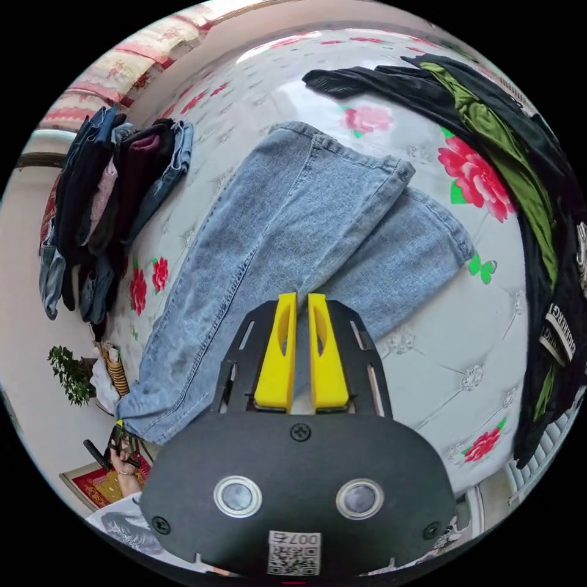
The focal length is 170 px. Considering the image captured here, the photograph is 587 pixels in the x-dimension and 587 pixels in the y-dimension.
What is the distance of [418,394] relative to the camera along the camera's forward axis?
144 millimetres

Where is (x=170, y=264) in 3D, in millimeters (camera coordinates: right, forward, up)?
(-241, 276, 68)

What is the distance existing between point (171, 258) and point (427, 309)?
0.403m

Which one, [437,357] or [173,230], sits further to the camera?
[173,230]

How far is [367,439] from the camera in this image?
40mm

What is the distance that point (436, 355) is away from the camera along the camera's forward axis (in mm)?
139

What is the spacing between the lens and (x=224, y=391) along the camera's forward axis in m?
0.062

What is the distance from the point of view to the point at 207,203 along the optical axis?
237mm

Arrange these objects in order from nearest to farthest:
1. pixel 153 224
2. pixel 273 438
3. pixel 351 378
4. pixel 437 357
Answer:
pixel 273 438
pixel 351 378
pixel 437 357
pixel 153 224

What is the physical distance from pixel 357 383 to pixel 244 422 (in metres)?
0.046

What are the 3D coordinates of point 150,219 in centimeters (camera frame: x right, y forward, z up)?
(-36.9, 31.8, 20.4)

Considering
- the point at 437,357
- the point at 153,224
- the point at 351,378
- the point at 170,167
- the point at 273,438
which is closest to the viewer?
the point at 273,438

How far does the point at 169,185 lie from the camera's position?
0.856ft

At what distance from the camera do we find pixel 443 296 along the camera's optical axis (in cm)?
13.7

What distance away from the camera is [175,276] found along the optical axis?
0.887 feet

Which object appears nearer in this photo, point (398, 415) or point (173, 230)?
point (398, 415)

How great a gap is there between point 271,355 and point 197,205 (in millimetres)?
299

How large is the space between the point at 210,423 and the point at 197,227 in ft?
0.957

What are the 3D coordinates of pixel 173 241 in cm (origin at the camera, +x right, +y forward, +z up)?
(-23.6, 27.3, 11.3)

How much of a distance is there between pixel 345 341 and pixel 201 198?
12.46 inches

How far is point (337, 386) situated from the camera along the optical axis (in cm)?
6.3

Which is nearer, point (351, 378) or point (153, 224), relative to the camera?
point (351, 378)

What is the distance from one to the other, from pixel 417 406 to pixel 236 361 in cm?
20.1
